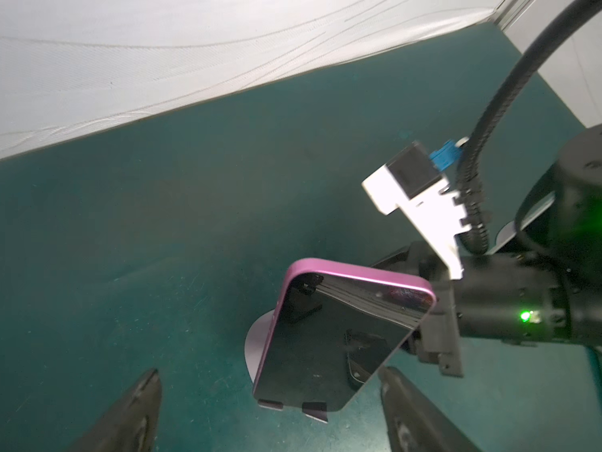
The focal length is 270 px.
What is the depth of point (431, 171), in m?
0.18
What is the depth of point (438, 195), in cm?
18.8
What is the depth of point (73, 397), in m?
0.23
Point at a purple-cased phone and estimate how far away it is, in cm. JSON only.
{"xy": [348, 285], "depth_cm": 12.2}
